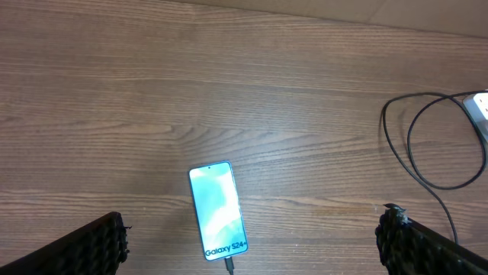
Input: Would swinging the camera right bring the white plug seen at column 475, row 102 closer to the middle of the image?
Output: yes
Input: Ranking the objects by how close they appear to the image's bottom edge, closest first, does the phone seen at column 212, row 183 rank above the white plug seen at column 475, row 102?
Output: yes
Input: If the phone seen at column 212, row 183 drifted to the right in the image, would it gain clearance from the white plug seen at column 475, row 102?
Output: no
